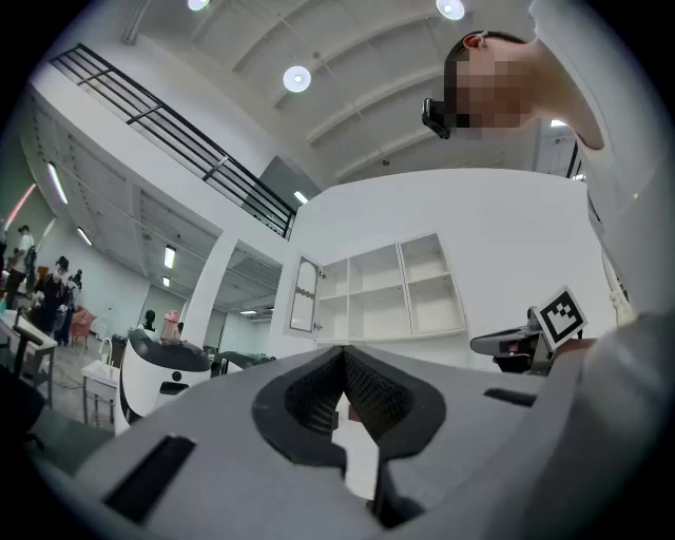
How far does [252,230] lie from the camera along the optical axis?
2.06 m

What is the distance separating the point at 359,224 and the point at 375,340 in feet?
4.30

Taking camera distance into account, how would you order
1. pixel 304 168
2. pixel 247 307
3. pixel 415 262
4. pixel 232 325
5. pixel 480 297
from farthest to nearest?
pixel 232 325 > pixel 247 307 > pixel 304 168 > pixel 415 262 > pixel 480 297

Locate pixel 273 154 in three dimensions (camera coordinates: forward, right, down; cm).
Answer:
(320.9, -156.3, -273.9)

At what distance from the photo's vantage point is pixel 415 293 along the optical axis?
107.3 centimetres

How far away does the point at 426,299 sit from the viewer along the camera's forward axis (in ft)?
3.46

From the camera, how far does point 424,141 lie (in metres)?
3.81

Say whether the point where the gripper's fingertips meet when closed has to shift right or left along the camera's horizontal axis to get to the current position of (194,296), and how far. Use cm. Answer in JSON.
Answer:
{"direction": "left", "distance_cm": 147.0}

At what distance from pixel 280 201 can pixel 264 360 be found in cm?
269.4

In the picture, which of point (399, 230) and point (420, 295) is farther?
point (399, 230)

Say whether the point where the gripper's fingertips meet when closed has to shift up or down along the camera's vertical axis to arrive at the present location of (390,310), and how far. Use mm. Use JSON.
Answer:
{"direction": "down", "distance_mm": 271}

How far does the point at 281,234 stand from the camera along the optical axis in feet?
9.12

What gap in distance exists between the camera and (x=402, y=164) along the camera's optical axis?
14.884 feet

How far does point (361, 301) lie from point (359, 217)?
107.1 cm

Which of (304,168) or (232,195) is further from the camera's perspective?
(304,168)

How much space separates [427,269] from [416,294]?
222mm

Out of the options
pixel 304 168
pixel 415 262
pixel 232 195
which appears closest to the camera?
pixel 415 262

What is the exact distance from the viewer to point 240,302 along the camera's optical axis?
5.19 metres

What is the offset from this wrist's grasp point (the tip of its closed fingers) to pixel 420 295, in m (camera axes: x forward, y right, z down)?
(0.976, 0.589, 0.150)

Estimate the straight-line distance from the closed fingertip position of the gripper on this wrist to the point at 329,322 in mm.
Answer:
1290

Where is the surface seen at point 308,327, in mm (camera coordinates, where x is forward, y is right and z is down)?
(1111, -220, 434)

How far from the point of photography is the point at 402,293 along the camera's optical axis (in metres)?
1.08

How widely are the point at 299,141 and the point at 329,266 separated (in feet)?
13.91

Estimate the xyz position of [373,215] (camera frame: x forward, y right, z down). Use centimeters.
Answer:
(174.1, 40.0, -59.8)

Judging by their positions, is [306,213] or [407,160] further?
[407,160]

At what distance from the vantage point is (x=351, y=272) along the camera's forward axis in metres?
1.28

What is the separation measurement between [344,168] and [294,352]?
5.46 metres
